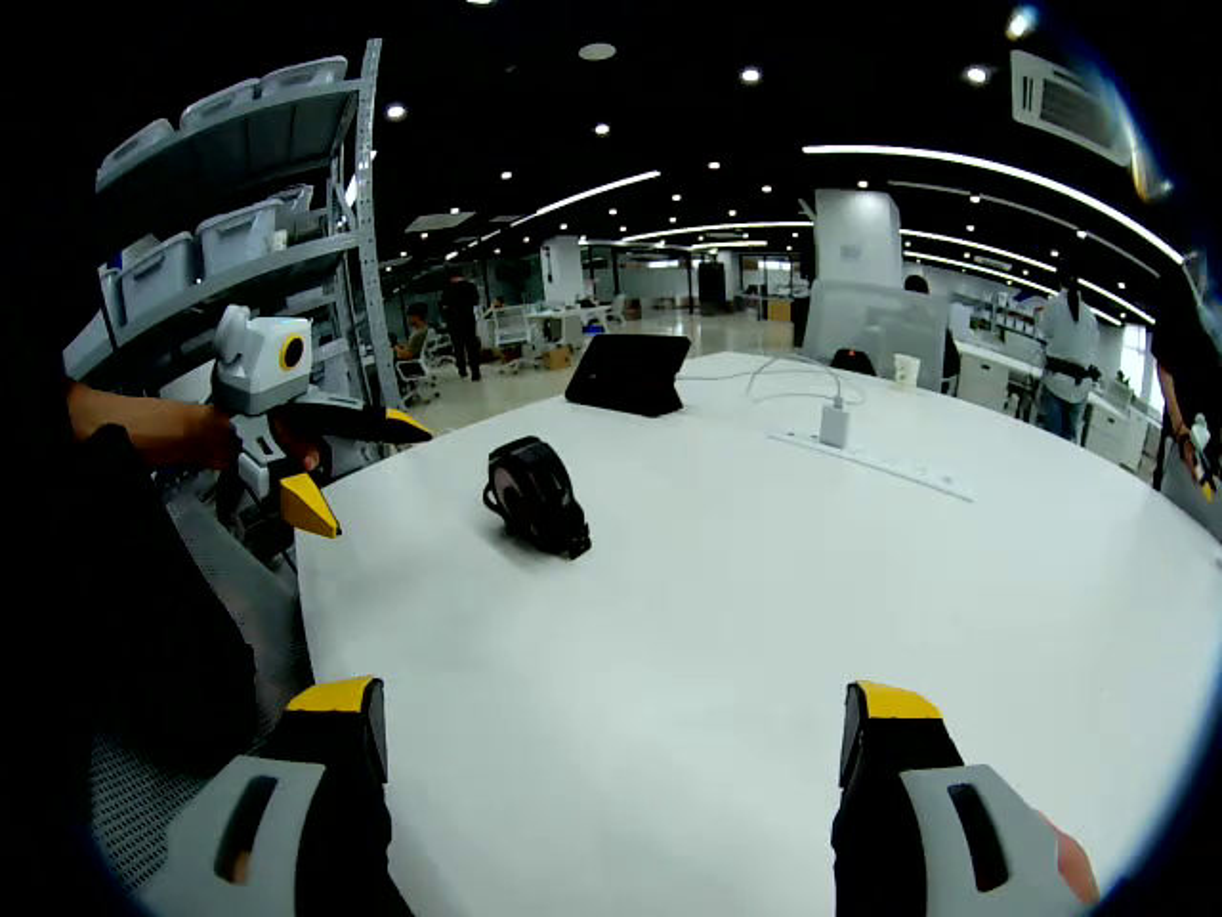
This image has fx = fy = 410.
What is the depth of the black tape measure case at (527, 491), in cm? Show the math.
True span ≈ 10.2 cm
Opposite edges: (504, 445), (558, 552)
Span in the image = √((558 − 504)² + (552 − 445)²) = 120 px
Distance = focal length × true span ÷ span in the image = 410 × 10.2 ÷ 120 = 34.9 cm
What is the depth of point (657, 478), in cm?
43.8
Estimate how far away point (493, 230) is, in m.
4.947
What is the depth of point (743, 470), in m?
0.439
